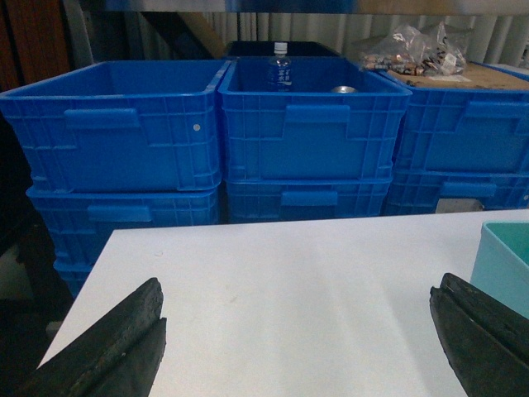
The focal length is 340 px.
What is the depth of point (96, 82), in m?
0.74
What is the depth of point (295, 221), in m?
0.65
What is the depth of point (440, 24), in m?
0.81
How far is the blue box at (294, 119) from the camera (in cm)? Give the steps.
Real size ≈ 29.3 cm
Endpoints: (225, 119), (400, 119)
Size in pixels = 400 - 225 = 175 px
Distance = focal length * real size / size in pixels = 340 * 29.3 / 175 = 56.9 cm
